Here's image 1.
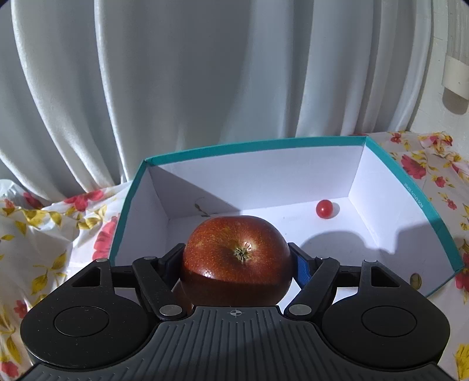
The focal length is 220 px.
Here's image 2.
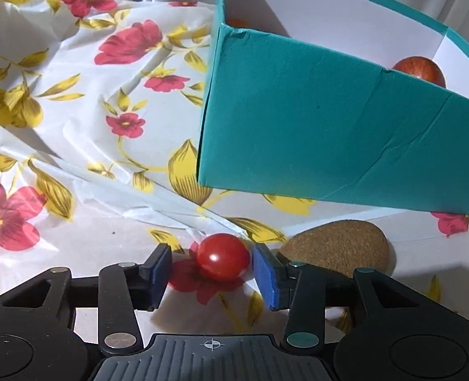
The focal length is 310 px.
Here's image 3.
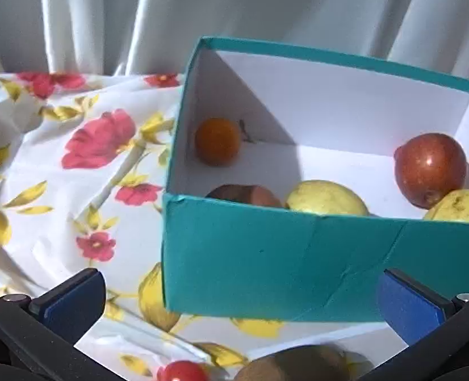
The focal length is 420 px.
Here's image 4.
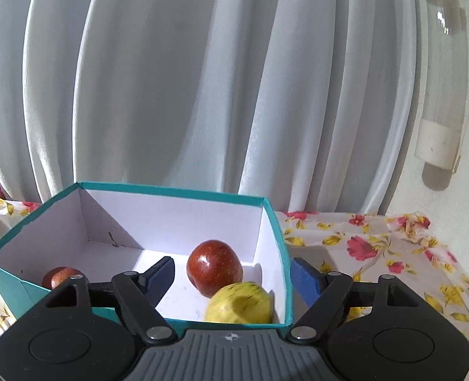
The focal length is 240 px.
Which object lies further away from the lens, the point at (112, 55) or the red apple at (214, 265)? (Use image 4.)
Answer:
the point at (112, 55)
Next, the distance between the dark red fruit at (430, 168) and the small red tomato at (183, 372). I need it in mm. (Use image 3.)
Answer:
approx. 263 millimetres
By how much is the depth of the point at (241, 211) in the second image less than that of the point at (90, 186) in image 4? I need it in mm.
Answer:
123 millimetres
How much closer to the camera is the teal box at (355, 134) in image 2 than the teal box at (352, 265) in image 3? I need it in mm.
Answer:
76 millimetres
